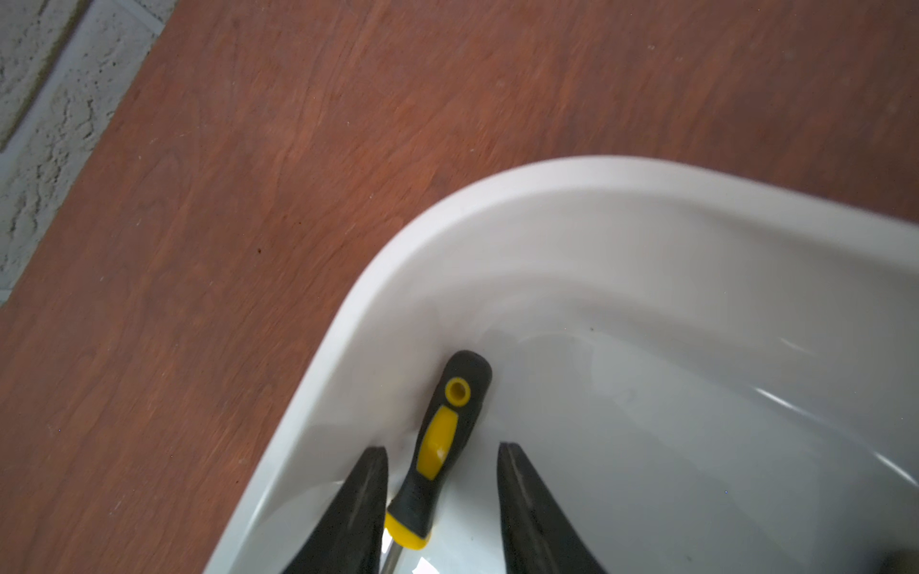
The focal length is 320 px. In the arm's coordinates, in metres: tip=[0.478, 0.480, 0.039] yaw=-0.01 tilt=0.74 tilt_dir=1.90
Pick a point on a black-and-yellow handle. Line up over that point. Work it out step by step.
Black-and-yellow handle: at (443, 436)
Where the gripper would land: (457, 461)
Offset right in the picture ≈ -0.004 m
Offset up in the picture ≈ 0.007 m
Picture right, in the arm's axes = (cos(yaw), sin(yaw)) = (cos(-0.01), sin(-0.01)) = (1.000, -0.010)
Picture up, in the arm's axes = (-sin(yaw), cos(yaw)) = (0.010, 1.000)
Move = offset right · picture right + offset up · picture up = -0.004 · (1.000, -0.010) + 0.007 · (0.010, 1.000) = (-0.004, 0.007) m
Goal = tip + move = (0.478, 0.480) + (-0.004, 0.007) = (0.474, 0.487) m
Distance to move = √((-0.004)² + 0.007²) = 0.008 m
Lined up to begin with (within 0.02 m)? 0.008 < 0.02, so yes
